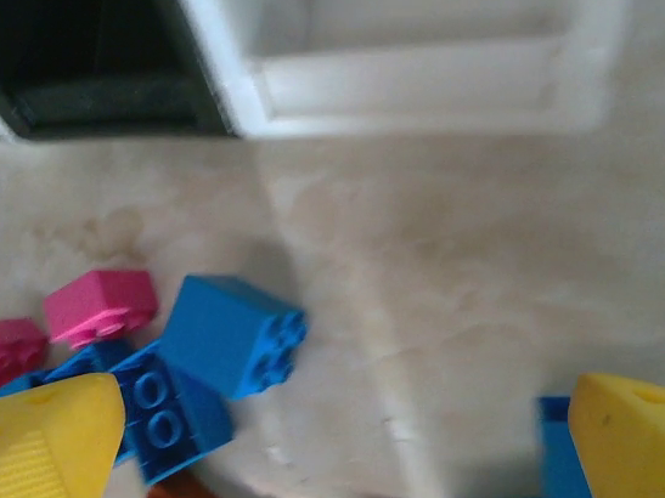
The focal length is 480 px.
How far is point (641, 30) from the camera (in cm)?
16.2
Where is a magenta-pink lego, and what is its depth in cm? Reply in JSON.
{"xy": [105, 304], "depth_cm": 18.9}
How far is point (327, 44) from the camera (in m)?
0.201
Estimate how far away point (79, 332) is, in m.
0.196
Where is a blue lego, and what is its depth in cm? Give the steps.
Position in the image: (231, 334)
Edges: (174, 308), (292, 367)
Span in the image = √((292 − 174)² + (367 − 308)²) = 132 px
Real span ≈ 5.0 cm
Distance from the camera = focal length × real span / span in the image = 480 × 5.0 / 132 = 18.2 cm
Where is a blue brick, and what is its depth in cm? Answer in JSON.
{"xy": [567, 486], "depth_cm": 13.3}
